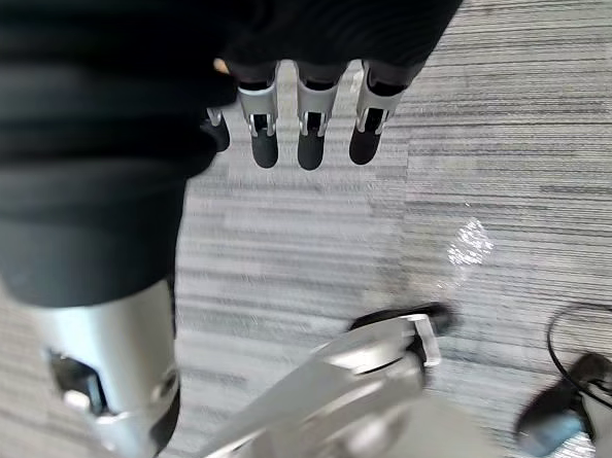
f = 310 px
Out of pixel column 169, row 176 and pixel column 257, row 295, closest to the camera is pixel column 169, row 176.
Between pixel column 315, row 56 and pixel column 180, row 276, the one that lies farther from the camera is pixel column 180, row 276.
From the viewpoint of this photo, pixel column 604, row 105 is fifty-six centimetres away.
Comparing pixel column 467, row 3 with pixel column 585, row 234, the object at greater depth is pixel column 467, row 3.
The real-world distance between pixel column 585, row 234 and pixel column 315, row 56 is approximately sixty-six centimetres.
